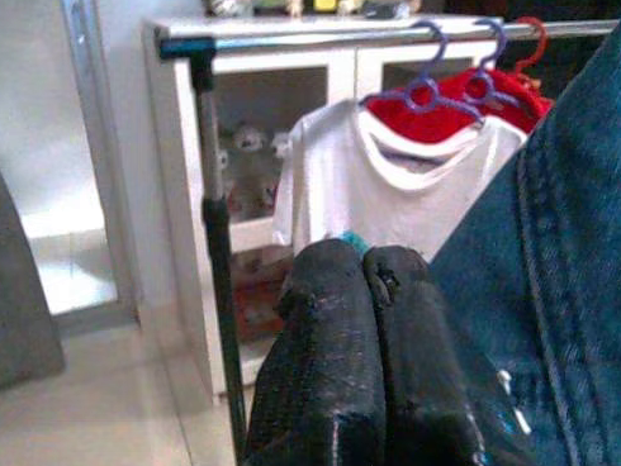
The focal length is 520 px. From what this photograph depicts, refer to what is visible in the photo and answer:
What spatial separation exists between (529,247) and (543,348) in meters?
0.02

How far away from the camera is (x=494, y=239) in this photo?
128 millimetres

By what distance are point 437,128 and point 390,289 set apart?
0.65m

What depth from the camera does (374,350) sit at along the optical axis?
0.07m

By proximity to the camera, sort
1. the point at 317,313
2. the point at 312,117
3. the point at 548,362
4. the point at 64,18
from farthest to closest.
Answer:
the point at 64,18
the point at 312,117
the point at 548,362
the point at 317,313

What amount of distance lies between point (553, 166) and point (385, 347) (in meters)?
0.08

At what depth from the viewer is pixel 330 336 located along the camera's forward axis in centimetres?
6.5

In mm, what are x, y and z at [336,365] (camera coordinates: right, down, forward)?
(3, 16, 61)

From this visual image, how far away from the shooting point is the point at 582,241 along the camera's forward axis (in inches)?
4.67

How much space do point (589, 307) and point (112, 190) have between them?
4.341ft

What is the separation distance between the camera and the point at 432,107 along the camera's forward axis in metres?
0.65

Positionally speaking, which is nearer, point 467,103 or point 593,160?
point 593,160

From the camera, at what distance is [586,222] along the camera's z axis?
0.390 ft

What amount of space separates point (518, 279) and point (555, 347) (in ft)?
0.06

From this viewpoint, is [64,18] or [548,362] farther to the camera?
[64,18]

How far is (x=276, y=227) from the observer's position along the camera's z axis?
789 millimetres

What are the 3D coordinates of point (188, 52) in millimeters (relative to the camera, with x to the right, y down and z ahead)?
(-121, -178, 501)

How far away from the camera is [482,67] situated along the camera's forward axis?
694 mm

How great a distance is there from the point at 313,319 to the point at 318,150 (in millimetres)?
661

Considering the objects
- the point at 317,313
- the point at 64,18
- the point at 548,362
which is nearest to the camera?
the point at 317,313

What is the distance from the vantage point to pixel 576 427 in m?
0.11

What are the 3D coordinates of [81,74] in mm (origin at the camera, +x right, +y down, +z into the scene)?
(-535, -372, 1188)

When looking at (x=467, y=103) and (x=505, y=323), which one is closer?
(x=505, y=323)
